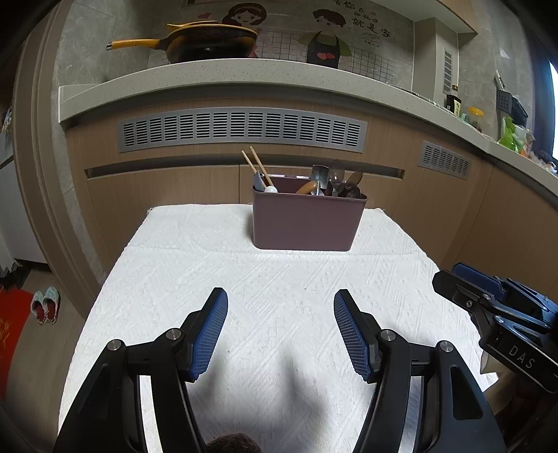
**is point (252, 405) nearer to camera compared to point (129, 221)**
Yes.

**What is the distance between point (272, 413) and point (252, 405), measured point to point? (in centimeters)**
Around 2.1 cm.

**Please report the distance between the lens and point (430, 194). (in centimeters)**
Around 56.6 cm.

